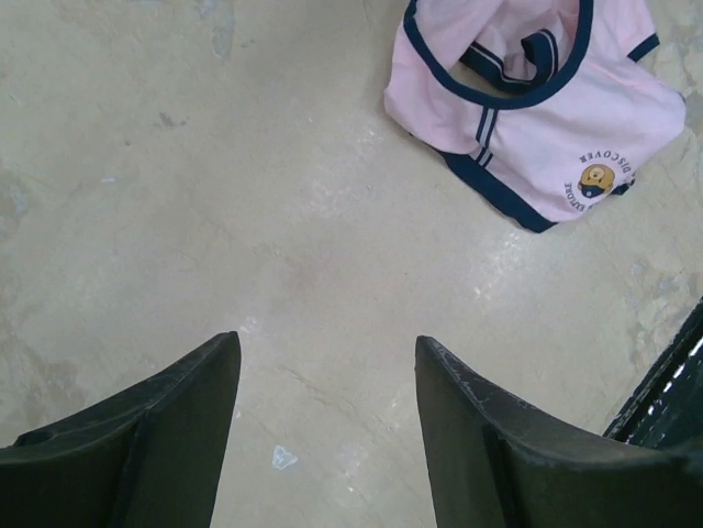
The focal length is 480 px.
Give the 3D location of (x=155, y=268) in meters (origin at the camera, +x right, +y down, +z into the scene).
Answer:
(-0.127, 0.003, 0.306)

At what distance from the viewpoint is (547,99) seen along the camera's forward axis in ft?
0.877

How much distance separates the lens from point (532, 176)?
294mm

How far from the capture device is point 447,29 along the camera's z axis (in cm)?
29.7

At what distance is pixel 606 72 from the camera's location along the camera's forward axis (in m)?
0.277

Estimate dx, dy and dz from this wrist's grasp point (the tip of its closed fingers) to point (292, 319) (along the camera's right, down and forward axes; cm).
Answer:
(-3.1, 1.2, 16.7)

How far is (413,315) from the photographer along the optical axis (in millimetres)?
322

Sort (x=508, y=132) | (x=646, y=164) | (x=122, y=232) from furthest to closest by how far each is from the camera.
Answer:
1. (x=646, y=164)
2. (x=122, y=232)
3. (x=508, y=132)

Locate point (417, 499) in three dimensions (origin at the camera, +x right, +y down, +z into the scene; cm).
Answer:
(4.6, 16.4, 32.9)

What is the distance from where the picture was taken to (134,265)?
30.5cm

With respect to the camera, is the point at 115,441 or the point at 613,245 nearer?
the point at 115,441

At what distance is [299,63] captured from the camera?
308 millimetres

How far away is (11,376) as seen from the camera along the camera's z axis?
0.989 feet

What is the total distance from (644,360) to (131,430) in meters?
0.362

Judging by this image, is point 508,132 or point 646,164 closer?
point 508,132

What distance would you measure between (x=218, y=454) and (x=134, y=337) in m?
0.213

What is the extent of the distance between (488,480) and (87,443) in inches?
2.36

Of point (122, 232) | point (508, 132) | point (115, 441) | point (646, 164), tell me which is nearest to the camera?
point (115, 441)

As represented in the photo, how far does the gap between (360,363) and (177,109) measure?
0.204 m

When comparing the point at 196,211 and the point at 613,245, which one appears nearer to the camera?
the point at 196,211

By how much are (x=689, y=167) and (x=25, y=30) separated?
0.451 metres

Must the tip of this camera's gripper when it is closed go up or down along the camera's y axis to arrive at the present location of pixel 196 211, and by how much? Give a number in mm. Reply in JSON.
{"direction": "up", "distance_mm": 59}

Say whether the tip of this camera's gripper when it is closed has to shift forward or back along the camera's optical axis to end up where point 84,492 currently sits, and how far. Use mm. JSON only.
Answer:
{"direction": "back", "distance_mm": 88}

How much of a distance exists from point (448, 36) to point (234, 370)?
0.826ft

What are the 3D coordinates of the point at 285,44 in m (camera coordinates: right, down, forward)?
(-0.043, -0.142, 0.306)

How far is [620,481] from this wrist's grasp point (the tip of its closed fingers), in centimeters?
11.0

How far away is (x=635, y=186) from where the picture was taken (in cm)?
33.1
